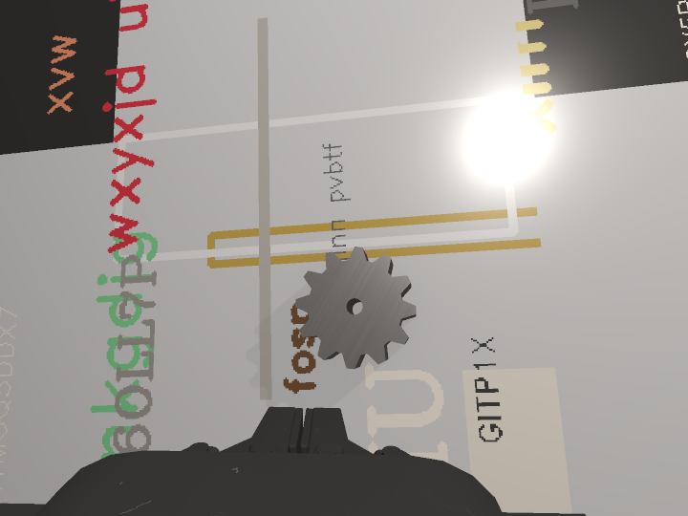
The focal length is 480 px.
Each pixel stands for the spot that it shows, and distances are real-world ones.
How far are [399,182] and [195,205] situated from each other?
97 mm

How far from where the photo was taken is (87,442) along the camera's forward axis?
214 millimetres

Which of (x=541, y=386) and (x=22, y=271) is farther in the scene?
(x=22, y=271)

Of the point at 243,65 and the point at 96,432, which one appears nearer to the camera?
the point at 96,432

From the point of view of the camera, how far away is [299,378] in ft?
0.672

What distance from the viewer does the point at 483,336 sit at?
7.73 inches

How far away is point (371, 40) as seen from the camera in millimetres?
228

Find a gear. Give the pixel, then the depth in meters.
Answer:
[341, 299], 0.190 meters

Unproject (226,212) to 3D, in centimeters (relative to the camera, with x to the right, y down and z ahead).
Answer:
(-5.5, -2.1, 22.3)

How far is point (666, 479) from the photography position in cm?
17.8

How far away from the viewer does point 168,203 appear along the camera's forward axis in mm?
229

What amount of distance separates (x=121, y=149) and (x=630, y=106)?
23.6 cm

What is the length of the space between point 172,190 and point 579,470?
21.2 cm

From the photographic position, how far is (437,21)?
22.4 centimetres

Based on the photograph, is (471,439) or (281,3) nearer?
(471,439)

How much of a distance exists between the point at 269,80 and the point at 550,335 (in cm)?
17.3

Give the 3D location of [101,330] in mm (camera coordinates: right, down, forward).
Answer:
(-113, 34, 222)

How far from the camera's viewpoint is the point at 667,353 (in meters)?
0.185
